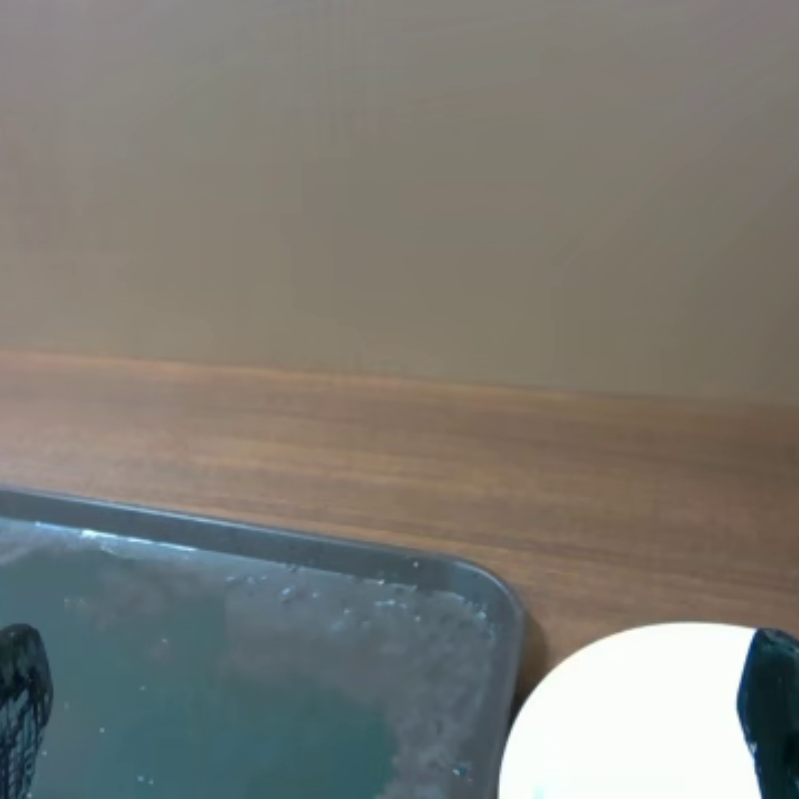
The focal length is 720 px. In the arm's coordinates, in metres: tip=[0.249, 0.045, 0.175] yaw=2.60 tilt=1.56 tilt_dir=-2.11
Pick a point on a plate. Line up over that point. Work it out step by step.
Plate: at (646, 711)
Where the gripper would land: below the picture
Gap right in the picture ≈ 0.101 m
Gap up in the picture ≈ 0.147 m
Picture right, in the arm's axes = (cos(yaw), sin(yaw)) = (cos(2.60), sin(2.60)) = (-0.857, 0.516)
Picture up, in the arm's axes = (-sin(yaw), cos(yaw)) = (-0.516, -0.857)
Move = gap right · picture right + gap up · picture up = 0.101 · (-0.857, 0.516) + 0.147 · (-0.516, -0.857) = (-0.162, -0.074) m
Target = tip + move = (0.249, 0.045) + (-0.162, -0.074) = (0.087, -0.029) m
Distance to move = √((-0.162)² + (-0.074)²) = 0.178 m
Lined up already (within 0.02 m)? 0.178 ≥ 0.02, so no
